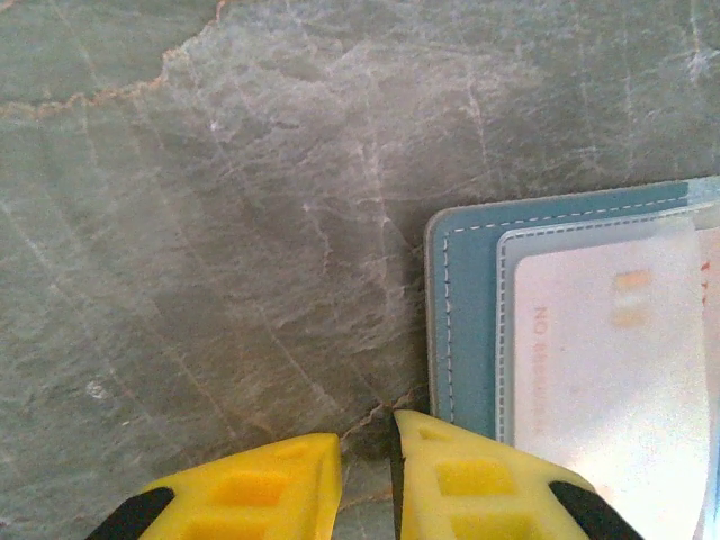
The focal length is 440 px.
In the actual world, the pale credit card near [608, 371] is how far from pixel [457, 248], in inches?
Straight line: 1.8 inches.
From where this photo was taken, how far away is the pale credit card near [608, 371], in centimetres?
Roughly 9.5 centimetres from the viewpoint.
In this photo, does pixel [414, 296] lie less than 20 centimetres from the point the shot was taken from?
yes
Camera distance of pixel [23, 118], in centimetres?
I'd say 6.8 centimetres.
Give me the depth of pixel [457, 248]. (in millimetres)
Estimated at 83 millimetres.
